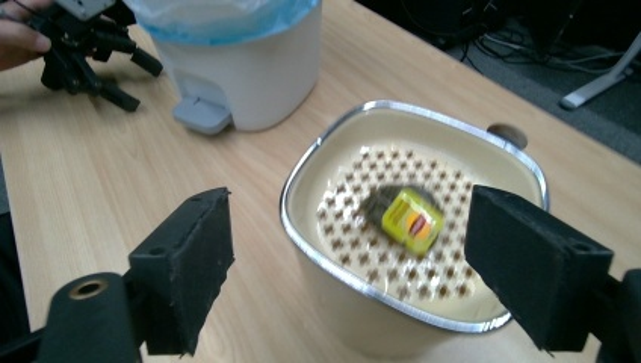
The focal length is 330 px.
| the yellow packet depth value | 19 centimetres |
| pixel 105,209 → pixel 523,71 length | 192 centimetres |
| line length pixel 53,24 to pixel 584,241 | 49 centimetres |
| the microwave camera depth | microwave not found |
